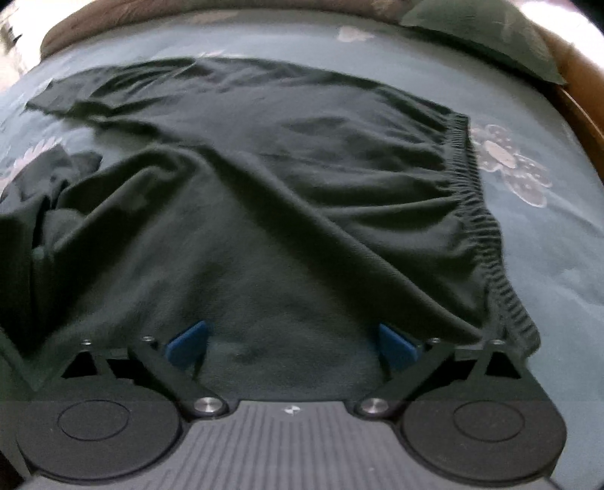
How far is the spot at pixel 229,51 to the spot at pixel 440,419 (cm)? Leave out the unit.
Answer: 47.7
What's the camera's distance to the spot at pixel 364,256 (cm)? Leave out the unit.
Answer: 15.8
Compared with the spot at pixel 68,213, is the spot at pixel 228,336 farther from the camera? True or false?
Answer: false
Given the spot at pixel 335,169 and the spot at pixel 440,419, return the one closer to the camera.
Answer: spot at pixel 440,419
